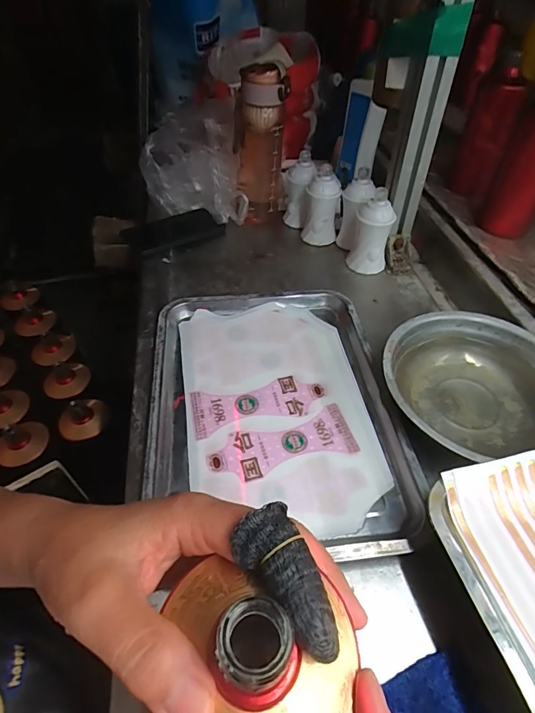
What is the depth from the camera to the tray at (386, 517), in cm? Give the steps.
Edges: (141, 486), (427, 486)
True size across the view ≈ 31.4 cm
Size in the image = 427 - 141 = 286 px
Focal length ≈ 400 px
Depth = focal length · true size / size in the image = 400 · 31.4 / 286 = 43.9 cm
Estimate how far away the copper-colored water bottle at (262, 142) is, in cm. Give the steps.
Edges: (265, 62), (251, 223)
True size across the view ≈ 26.3 cm
Size in the image = √((265 - 251)² + (223 - 62)²) = 162 px
Depth = focal length · true size / size in the image = 400 · 26.3 / 162 = 64.9 cm
